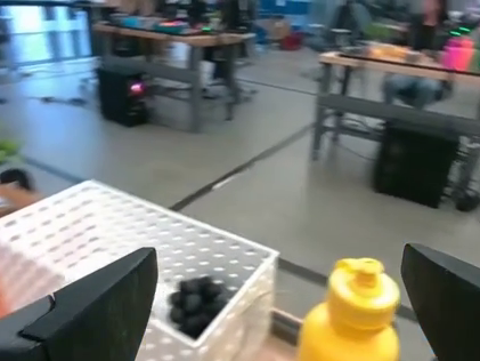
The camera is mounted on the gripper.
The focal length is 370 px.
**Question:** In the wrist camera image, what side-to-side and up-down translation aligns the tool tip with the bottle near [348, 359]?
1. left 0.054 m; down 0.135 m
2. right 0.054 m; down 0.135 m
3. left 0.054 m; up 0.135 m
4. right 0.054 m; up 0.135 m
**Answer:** 2.

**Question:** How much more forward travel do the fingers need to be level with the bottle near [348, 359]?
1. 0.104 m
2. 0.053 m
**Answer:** 1.

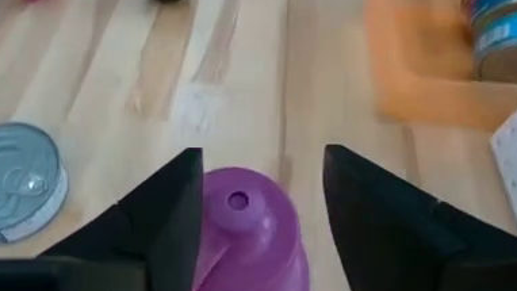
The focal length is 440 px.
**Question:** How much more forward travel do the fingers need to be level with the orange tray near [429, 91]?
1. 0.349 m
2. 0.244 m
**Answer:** 2.

